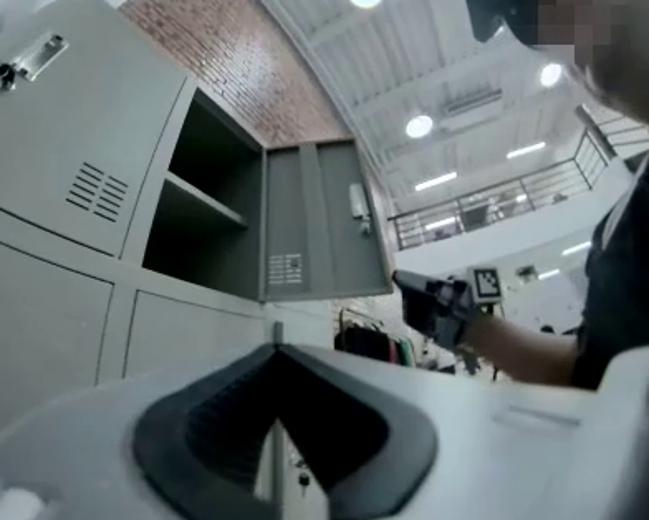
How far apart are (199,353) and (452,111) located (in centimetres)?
607.9

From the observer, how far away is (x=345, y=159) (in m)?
0.59

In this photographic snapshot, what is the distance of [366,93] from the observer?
4.26 m

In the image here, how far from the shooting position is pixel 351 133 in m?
4.51

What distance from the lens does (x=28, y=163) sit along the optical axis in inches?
5.15

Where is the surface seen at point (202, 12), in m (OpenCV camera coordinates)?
(-0.712, -1.658, 1.045)

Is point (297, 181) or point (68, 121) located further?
point (297, 181)

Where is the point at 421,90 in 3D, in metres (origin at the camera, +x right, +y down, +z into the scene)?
(1.995, -3.090, 4.134)

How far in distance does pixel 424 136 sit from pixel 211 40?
543.4cm

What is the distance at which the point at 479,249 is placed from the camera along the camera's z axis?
432.5 cm

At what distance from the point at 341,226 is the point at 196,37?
58.10 inches

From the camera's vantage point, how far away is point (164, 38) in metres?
0.75

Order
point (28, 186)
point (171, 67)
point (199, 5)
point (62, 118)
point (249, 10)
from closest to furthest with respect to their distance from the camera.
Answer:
point (28, 186), point (62, 118), point (171, 67), point (199, 5), point (249, 10)

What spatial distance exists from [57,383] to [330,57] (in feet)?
15.90

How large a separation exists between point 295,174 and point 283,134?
1.35 meters

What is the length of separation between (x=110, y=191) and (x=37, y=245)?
11.4 centimetres

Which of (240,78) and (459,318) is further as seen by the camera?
(240,78)

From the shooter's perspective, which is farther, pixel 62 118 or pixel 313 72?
pixel 313 72

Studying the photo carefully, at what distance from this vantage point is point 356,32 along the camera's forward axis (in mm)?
3119

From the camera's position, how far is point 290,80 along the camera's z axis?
2.18 m

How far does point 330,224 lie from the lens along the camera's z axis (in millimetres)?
528

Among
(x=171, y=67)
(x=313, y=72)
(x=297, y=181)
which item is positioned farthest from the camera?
(x=313, y=72)

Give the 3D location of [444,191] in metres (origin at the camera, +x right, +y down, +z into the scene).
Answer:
(3.464, -1.843, 6.925)
